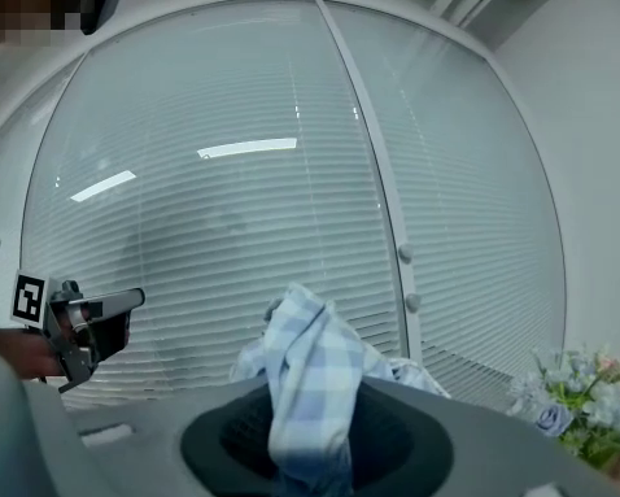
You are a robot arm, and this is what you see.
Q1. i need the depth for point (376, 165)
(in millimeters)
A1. Around 434mm.

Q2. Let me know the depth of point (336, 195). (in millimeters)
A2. 426mm or so.

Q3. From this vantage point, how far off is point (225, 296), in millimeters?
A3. Maybe 373mm.

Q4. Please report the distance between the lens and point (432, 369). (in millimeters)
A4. The camera is 377mm from point (432, 369).

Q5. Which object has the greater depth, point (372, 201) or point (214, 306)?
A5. Point (372, 201), by depth.

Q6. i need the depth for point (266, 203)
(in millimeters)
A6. About 412mm from the camera.

